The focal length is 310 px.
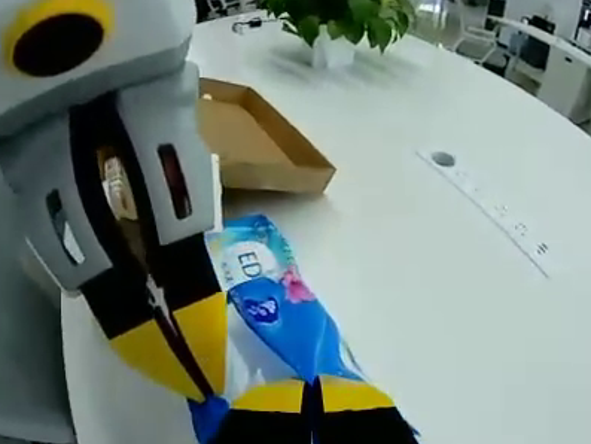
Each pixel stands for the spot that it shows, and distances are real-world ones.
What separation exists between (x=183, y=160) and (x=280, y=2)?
71.5 centimetres

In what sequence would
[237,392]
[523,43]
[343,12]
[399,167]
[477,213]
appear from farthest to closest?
[523,43], [343,12], [399,167], [477,213], [237,392]

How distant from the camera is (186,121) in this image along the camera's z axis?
0.335 ft

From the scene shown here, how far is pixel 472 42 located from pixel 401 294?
2.792 meters

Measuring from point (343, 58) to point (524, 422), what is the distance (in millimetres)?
820

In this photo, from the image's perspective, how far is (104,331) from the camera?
93mm

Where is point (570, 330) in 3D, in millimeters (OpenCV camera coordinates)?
(322, 123, 245)

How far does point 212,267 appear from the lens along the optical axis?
4.28 inches

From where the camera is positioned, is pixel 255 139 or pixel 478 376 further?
pixel 255 139

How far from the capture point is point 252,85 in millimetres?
687

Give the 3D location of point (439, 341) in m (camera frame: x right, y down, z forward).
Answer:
(0.139, 0.116, 0.266)

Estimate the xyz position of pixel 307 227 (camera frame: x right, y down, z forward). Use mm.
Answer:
(14, 6, 376)

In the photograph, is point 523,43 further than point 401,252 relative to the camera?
Yes

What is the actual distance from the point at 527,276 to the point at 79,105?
43.0 centimetres

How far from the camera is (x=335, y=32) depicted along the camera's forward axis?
0.598 m

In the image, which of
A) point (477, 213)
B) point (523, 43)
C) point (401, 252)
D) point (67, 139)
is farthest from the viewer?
point (523, 43)

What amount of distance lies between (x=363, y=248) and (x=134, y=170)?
28.7cm

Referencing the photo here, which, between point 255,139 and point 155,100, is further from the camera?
point 255,139

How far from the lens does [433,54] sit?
2.837 feet

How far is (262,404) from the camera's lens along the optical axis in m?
0.081

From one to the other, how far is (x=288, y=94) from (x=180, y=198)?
0.594m

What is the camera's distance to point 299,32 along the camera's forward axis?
60.5 cm

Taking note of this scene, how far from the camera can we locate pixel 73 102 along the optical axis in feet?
0.257
